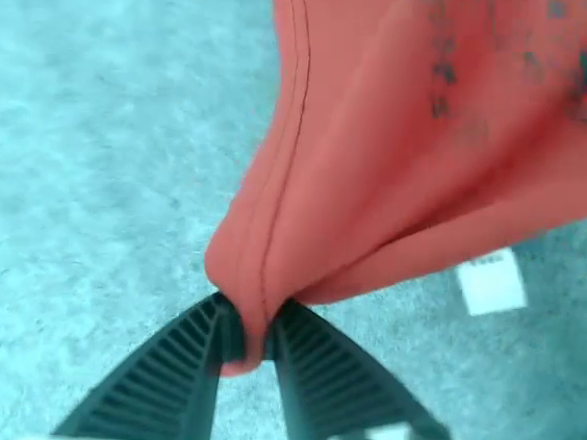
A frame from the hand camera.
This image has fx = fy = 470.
range to the surface at [282, 269] (cm) = 13.7
sensor-to-surface at [166, 224] distance (cm) = 28.3
real distance the surface at [315, 391] to the surface at [174, 106] (cm) = 22.2
